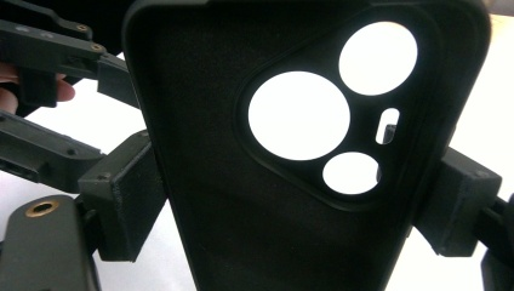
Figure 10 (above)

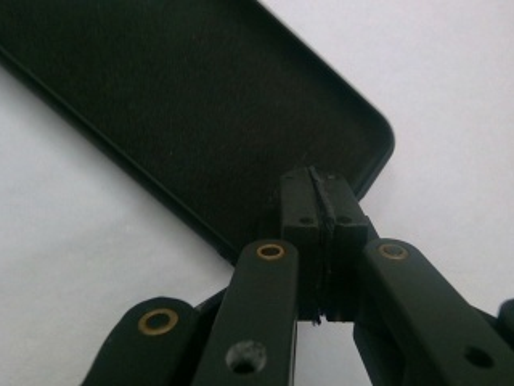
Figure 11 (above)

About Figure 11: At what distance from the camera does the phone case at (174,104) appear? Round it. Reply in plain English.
Estimated at 12 cm.
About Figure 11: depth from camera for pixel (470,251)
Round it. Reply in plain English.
Somewhere near 13 cm.
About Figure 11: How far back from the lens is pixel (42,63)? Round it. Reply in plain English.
Around 11 cm.
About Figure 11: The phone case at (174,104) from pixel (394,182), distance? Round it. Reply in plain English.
Best guess: 9 cm.
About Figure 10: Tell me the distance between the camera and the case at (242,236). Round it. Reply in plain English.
Approximately 9 cm.
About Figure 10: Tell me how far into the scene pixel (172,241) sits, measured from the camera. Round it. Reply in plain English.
22 cm or so.
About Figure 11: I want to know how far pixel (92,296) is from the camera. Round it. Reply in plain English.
Roughly 10 cm from the viewpoint.
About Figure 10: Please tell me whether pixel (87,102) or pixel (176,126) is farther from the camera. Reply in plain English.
Farther: pixel (87,102)
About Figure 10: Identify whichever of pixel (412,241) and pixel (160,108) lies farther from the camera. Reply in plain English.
That would be pixel (412,241).
